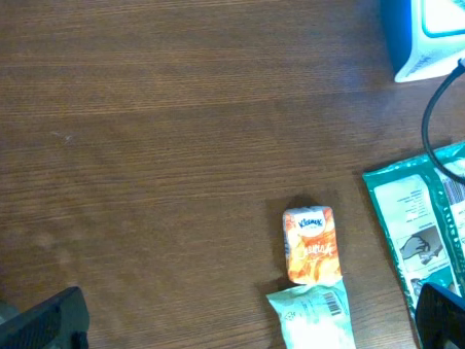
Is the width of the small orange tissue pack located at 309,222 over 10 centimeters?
no
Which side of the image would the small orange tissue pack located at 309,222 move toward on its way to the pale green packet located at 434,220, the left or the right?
right
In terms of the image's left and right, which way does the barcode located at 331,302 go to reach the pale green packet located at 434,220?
right
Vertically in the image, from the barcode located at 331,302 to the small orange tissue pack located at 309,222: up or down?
up
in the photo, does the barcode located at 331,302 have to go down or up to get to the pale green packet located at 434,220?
up
